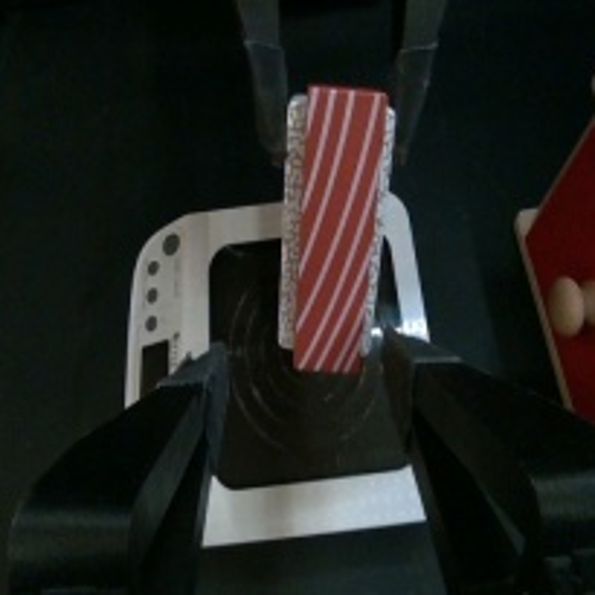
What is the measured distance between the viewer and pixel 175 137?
1.133 feet

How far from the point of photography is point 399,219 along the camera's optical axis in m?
0.301

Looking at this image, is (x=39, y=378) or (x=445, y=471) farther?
(x=39, y=378)

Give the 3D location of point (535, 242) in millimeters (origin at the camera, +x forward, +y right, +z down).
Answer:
(277, 143, -25)

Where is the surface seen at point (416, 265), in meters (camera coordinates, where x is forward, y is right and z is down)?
(0.292, 0.075, -0.015)

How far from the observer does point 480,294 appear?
0.945ft

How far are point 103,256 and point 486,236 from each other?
0.847 ft

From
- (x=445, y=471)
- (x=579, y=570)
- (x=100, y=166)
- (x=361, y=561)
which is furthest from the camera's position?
(x=100, y=166)

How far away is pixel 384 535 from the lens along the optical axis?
0.247m

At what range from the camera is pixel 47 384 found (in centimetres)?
27.9

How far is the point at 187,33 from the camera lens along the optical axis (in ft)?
1.264

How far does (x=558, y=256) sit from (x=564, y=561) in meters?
0.217

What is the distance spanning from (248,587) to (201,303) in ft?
0.411

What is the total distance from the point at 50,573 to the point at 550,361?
0.910 ft

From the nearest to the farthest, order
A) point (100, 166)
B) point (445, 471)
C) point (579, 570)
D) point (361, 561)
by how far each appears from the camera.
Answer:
1. point (579, 570)
2. point (445, 471)
3. point (361, 561)
4. point (100, 166)

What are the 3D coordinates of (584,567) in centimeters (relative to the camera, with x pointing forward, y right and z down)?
(7.1, 4.4, 3.1)

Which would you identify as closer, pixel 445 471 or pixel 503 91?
pixel 445 471

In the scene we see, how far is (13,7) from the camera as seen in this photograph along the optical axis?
392 mm

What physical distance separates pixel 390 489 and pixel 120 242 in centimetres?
21.4

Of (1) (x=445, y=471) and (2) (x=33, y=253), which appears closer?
(1) (x=445, y=471)

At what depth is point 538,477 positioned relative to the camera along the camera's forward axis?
0.073 m

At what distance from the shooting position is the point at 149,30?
0.388 m

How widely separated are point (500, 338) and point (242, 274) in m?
0.161
